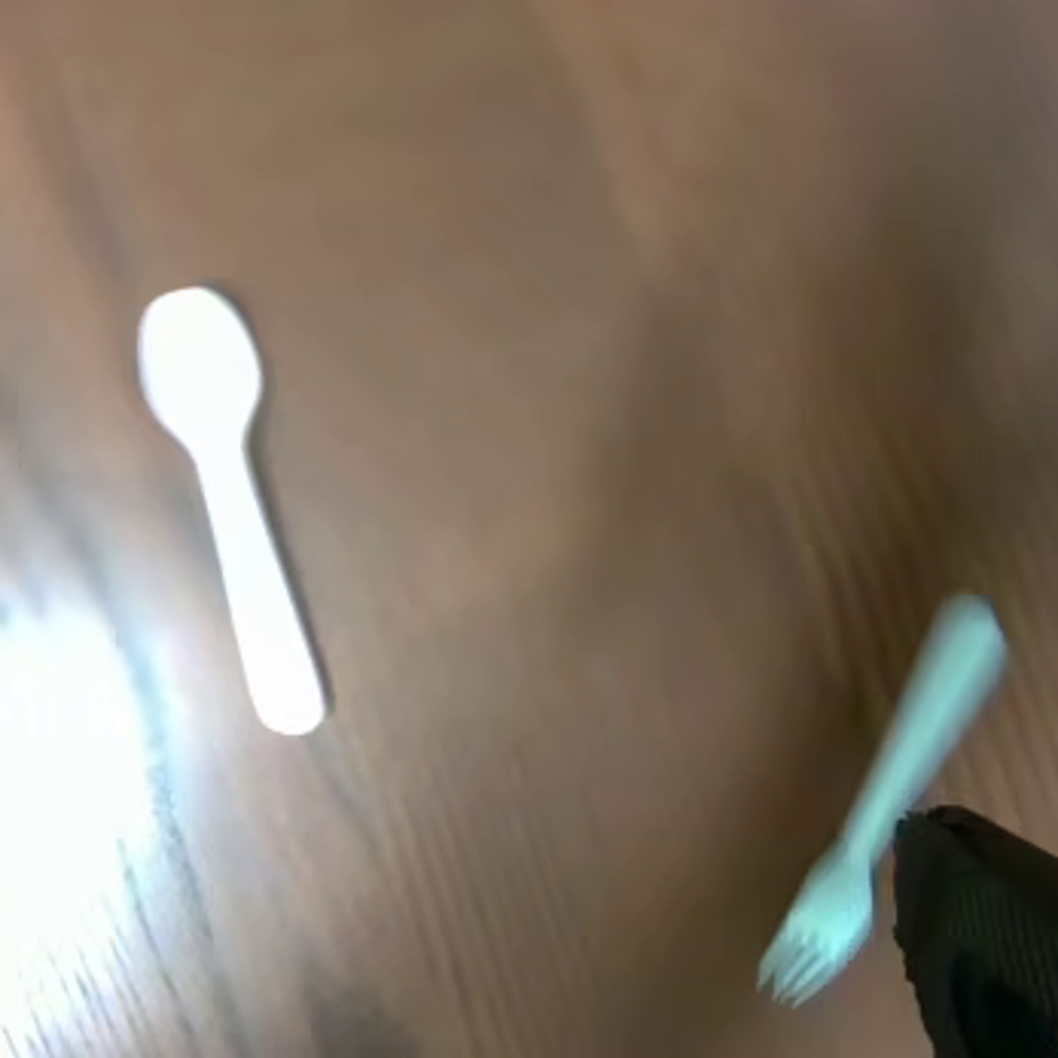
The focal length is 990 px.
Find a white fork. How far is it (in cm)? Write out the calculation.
Position in the image: (952, 678)
Endpoints: (787, 1000), (988, 607)
Apparent span = sqrt((988 - 787)^2 + (1000 - 607)^2) = 441 px
Real span: about 16.7 cm
Depth = focal length * real span / apparent span = 990 * 16.7 / 441 = 37.5 cm
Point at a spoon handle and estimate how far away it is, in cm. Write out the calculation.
Position in the image: (275, 657)
Endpoints: (226, 455), (296, 733)
Apparent span = sqrt((296 - 226)^2 + (733 - 455)^2) = 287 px
Real span: about 10.3 cm
Depth = focal length * real span / apparent span = 990 * 10.3 / 287 = 35.5 cm
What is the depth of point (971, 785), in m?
0.37
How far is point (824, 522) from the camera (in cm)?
37.2
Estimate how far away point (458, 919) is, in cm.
36.0
